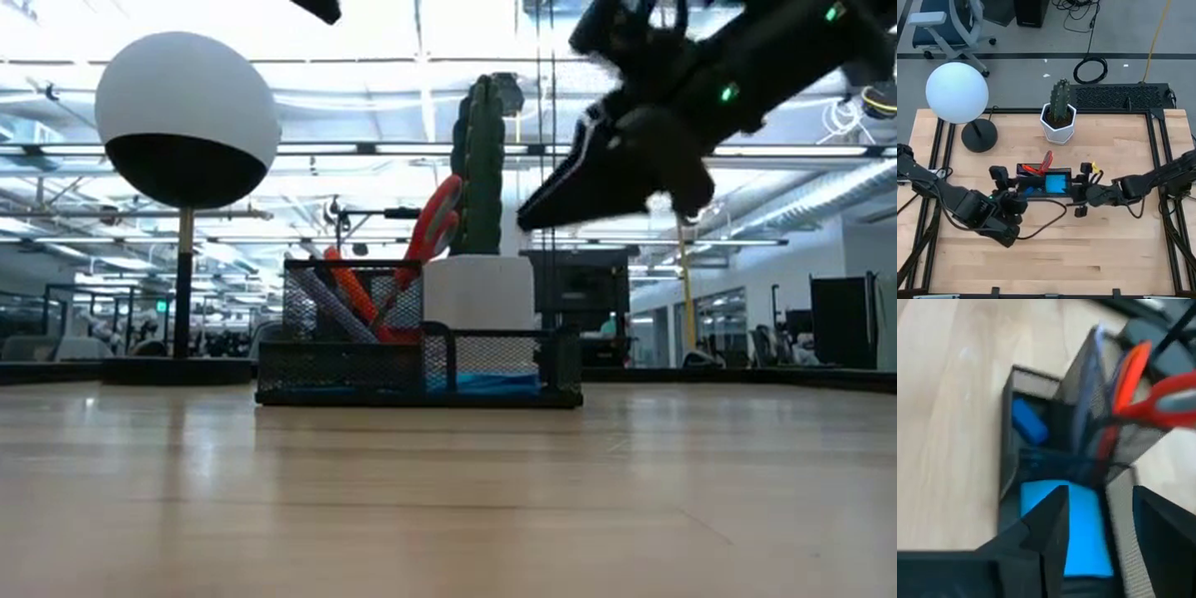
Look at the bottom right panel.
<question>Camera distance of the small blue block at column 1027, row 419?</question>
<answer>10.3 in</answer>
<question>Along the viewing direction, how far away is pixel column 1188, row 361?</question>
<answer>18.5 in</answer>
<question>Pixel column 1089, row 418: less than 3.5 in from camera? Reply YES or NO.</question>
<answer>NO</answer>
